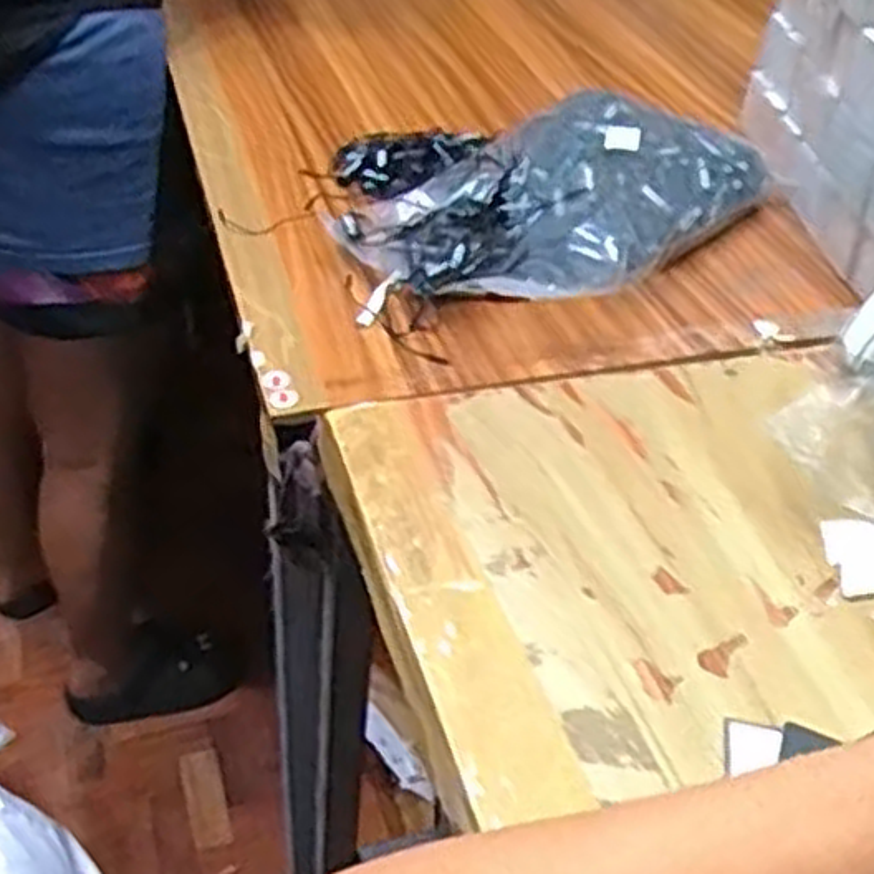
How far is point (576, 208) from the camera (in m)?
0.671
